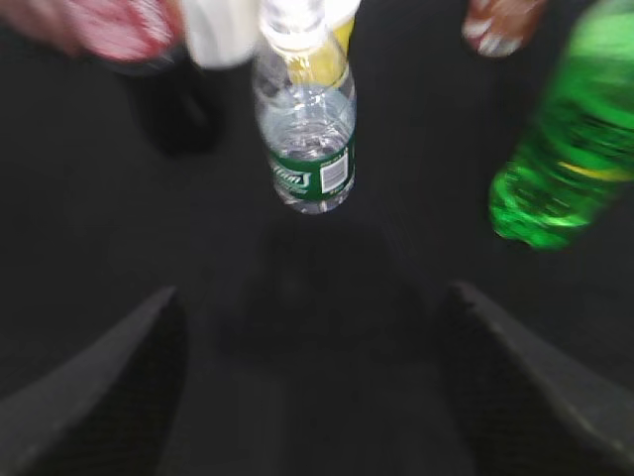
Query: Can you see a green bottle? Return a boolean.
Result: True
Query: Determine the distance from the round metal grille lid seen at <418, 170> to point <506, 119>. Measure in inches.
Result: I can't see the round metal grille lid here.
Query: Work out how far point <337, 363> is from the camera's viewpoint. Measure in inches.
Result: 11.7 in, roughly.
